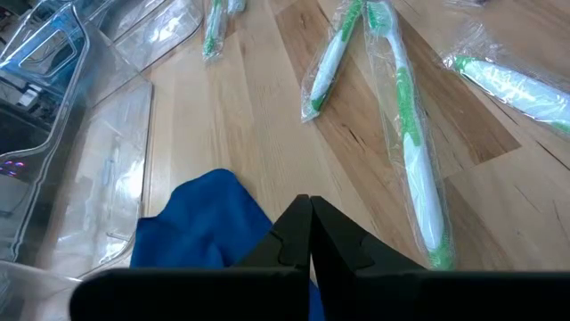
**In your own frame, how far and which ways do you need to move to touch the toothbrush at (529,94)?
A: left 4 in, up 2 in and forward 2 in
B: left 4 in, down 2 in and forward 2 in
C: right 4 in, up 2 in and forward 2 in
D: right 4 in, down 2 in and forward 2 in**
C: right 4 in, up 2 in and forward 2 in

